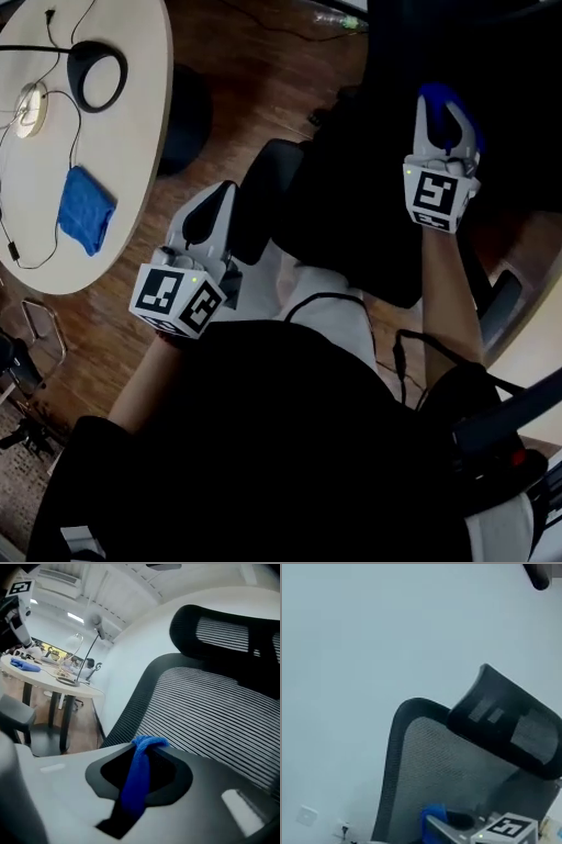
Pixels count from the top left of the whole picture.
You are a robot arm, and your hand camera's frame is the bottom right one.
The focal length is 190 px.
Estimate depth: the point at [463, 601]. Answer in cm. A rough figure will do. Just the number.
91
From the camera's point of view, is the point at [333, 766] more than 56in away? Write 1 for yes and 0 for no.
0
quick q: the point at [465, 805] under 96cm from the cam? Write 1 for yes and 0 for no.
1
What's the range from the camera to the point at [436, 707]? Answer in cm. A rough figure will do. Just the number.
43
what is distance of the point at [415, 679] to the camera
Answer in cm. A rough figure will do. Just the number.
81
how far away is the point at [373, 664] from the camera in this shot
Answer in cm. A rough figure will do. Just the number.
76
